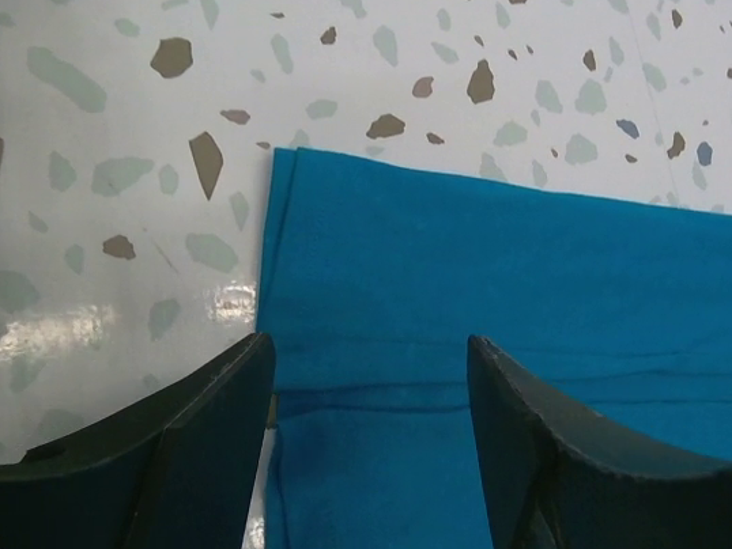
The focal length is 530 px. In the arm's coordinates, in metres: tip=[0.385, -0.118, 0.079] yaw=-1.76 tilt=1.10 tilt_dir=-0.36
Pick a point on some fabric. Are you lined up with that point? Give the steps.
Fabric: at (678, 321)
Spot straight below the gripper: (323, 357)
Offset right in the image ≈ 0.185 m
Offset up in the image ≈ 0.021 m
Image right, in the arm's axes = (cos(yaw), sin(yaw)) = (cos(-1.76), sin(-1.76)) = (-0.188, -0.982)
Image up, in the arm's axes = (-sin(yaw), cos(yaw)) = (0.982, -0.188)
Move = offset right · image right + offset up · image up = 0.185 · (-0.188, -0.982) + 0.021 · (0.982, -0.188) = (-0.014, -0.186) m
New position = tip + move = (0.385, -0.118) + (-0.014, -0.186) = (0.371, -0.304) m
Distance to move = √((-0.014)² + (-0.186)²) = 0.187 m
Lined up (within 0.02 m)? 0.187 ≥ 0.02, so no
